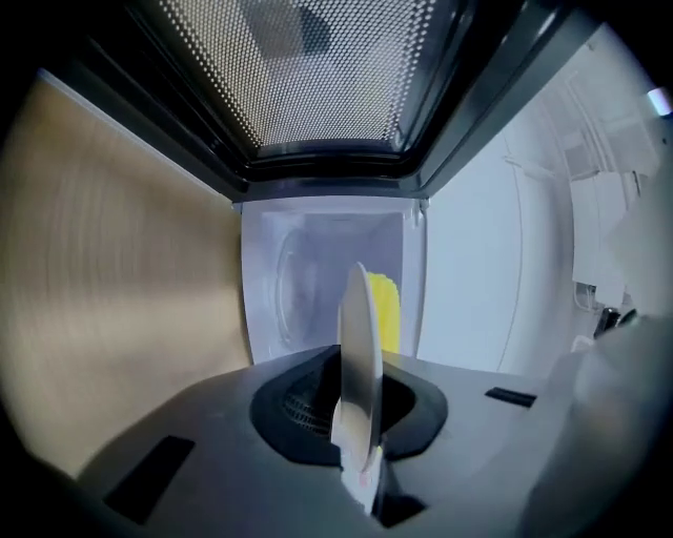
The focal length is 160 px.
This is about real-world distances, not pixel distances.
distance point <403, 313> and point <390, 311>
~3 in.
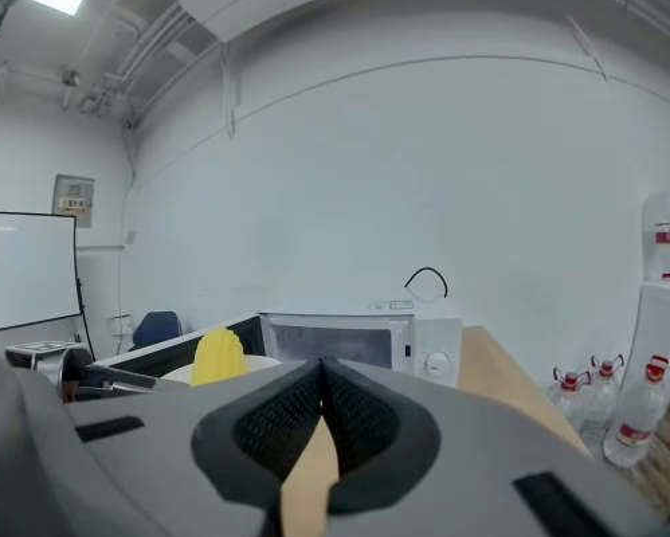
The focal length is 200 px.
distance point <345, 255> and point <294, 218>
~13 in.
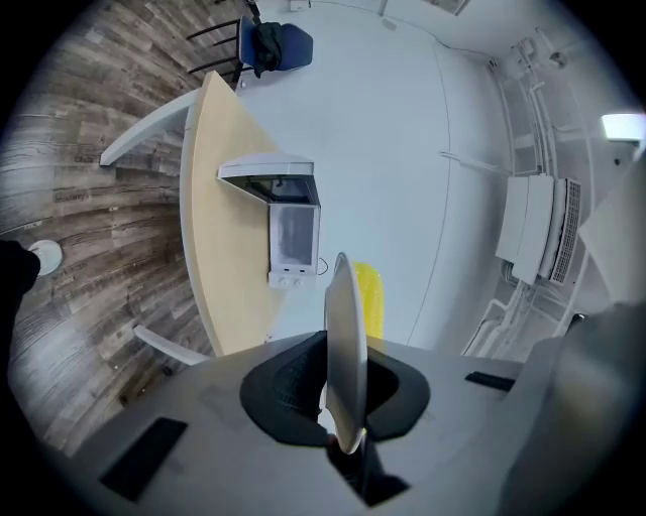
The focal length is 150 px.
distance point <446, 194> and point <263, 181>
~57 in.
